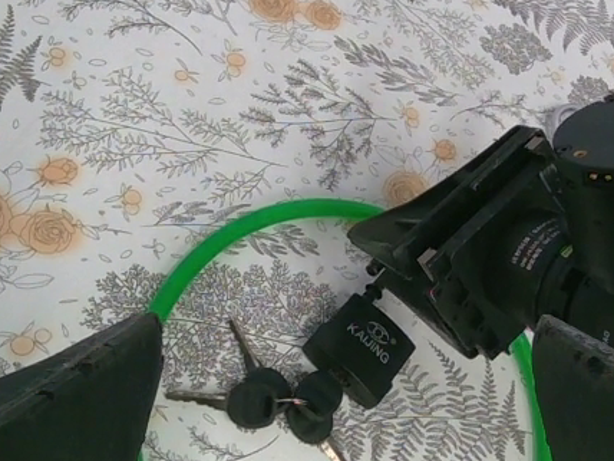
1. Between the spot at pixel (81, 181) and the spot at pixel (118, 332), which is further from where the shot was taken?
the spot at pixel (81, 181)
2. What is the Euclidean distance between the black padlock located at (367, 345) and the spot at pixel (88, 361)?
approximately 274 mm
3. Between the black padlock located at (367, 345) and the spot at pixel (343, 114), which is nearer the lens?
the black padlock located at (367, 345)
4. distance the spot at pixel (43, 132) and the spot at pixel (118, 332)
approximately 299 mm
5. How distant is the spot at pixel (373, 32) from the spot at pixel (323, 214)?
approximately 176 mm
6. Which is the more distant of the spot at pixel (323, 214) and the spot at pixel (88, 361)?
the spot at pixel (323, 214)
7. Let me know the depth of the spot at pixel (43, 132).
approximately 391 mm
